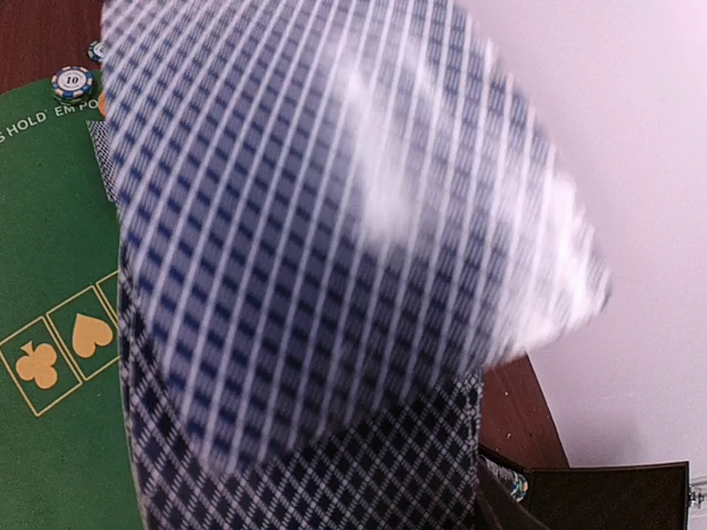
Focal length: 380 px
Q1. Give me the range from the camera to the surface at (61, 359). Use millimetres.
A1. 192 mm

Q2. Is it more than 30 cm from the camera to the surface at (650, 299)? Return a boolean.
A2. True

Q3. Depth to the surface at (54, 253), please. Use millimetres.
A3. 211 mm

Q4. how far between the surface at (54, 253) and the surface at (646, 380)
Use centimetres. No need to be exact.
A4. 69 cm

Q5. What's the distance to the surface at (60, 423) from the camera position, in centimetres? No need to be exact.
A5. 18 cm

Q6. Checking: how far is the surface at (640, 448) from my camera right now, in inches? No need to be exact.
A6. 17 in

